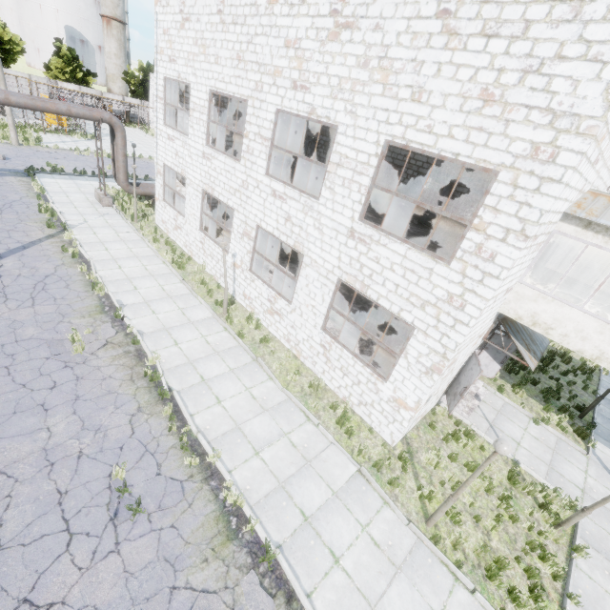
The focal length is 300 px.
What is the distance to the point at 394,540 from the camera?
7.28 metres

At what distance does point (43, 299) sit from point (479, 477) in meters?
15.9

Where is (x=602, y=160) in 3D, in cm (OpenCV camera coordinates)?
(703, -341, 720)

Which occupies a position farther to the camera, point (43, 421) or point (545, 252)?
point (545, 252)

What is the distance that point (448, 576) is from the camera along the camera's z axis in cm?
694

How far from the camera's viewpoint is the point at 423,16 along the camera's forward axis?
258 inches

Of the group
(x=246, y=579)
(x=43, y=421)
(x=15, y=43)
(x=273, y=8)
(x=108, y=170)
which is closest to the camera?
(x=246, y=579)

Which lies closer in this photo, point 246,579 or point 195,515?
point 246,579

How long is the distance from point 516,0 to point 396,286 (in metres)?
5.85

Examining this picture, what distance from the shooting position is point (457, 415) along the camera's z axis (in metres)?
11.3

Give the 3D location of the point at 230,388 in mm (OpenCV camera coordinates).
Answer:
(-2426, 2704, 9891)

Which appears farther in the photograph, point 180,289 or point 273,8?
point 180,289

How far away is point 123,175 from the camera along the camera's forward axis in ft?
63.9

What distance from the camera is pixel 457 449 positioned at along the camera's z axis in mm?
10078

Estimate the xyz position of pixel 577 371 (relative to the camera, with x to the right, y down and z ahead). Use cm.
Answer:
(1446, 352, 1620)

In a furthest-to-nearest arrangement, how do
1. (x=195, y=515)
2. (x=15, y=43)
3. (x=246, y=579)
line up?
(x=15, y=43), (x=195, y=515), (x=246, y=579)

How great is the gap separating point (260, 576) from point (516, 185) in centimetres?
929

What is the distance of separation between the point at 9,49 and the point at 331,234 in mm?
62492

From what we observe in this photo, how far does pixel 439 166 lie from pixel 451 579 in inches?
638

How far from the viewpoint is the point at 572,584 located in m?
7.30

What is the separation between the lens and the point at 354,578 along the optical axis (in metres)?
6.48

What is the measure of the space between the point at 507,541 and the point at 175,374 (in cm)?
1039

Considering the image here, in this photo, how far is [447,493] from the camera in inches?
341
